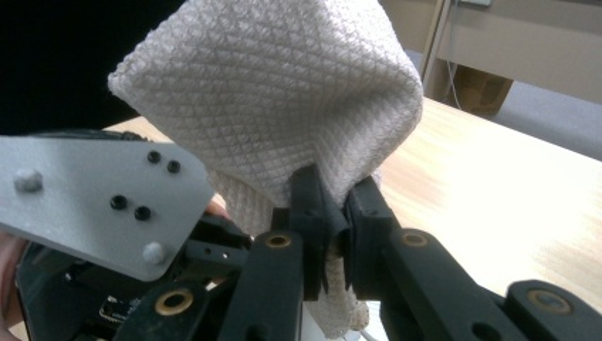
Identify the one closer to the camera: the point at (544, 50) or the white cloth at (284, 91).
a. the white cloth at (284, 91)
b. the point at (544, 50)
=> a. the white cloth at (284, 91)
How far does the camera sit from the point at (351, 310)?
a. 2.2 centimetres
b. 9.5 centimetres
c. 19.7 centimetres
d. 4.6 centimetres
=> b. 9.5 centimetres
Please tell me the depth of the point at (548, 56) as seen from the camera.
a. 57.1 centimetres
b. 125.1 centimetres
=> b. 125.1 centimetres
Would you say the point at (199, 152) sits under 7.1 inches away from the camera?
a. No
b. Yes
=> b. Yes
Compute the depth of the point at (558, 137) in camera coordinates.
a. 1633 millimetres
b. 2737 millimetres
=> a. 1633 millimetres
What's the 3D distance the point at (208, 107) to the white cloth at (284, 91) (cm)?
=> 2.1 centimetres
